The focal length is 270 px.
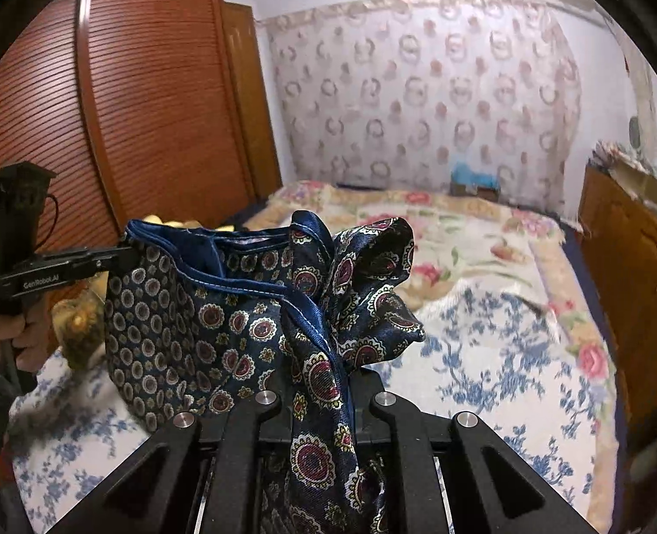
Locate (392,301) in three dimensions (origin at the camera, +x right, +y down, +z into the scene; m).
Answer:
(0.025, 0.013, 0.103)

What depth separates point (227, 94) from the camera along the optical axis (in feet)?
3.363

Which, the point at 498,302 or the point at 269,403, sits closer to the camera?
the point at 269,403

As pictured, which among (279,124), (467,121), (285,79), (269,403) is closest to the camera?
(269,403)

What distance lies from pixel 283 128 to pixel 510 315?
216.8 cm

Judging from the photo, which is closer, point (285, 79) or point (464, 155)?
point (464, 155)

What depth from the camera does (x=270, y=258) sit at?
0.177 meters

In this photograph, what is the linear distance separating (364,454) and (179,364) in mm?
146

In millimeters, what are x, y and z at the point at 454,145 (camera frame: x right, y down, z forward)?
(855, -832, 1559)

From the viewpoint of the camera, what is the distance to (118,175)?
68.7 cm

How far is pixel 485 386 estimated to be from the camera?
18.3 cm

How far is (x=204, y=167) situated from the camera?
103.4 cm

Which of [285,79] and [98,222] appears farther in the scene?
[285,79]

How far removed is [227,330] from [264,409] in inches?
3.10

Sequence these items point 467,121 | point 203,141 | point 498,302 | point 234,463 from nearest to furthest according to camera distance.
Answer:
point 234,463
point 498,302
point 203,141
point 467,121

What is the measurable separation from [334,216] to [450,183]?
105.6 centimetres

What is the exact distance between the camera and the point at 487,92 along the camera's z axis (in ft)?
4.068

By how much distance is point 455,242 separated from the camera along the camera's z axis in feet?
2.891

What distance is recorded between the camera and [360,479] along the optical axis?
6.0cm

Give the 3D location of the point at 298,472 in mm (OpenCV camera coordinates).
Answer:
(-9, 64, 66)

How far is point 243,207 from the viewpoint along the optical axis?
1300 millimetres

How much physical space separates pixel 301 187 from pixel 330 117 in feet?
2.867

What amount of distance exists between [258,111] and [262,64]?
50.8 cm
